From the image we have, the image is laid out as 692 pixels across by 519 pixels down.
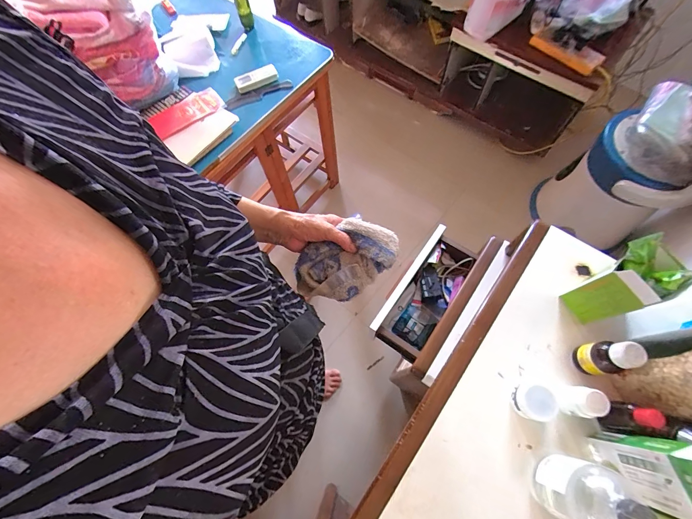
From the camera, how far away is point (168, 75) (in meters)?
0.849

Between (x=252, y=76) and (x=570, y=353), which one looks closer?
(x=570, y=353)

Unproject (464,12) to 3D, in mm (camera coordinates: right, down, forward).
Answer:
(457, -951, 1225)

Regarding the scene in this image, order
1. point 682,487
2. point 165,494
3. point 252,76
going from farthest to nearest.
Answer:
1. point 252,76
2. point 682,487
3. point 165,494

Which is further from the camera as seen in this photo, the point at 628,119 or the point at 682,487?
the point at 628,119

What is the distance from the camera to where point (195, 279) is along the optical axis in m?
0.225

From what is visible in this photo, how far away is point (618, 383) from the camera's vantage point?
49.1cm

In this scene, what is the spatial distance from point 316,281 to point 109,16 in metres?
0.747

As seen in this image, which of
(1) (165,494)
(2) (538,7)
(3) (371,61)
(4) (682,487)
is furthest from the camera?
(3) (371,61)

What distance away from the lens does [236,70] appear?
0.968m

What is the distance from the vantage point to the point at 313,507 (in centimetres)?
103.3

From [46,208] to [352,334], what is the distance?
3.906ft

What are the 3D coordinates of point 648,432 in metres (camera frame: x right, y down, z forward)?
(0.405, 0.231, 0.425)

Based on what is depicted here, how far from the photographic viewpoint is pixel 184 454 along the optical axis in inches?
7.25

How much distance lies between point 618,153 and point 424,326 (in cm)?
88.2

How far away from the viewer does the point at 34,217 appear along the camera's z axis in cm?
15.4

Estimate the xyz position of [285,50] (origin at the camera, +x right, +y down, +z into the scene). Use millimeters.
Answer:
(-190, -656, 995)

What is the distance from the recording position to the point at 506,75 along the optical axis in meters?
1.423

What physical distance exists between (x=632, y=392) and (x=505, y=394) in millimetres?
171

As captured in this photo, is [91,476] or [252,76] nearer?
[91,476]

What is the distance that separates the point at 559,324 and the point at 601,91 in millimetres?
1566

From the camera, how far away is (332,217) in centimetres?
53.2
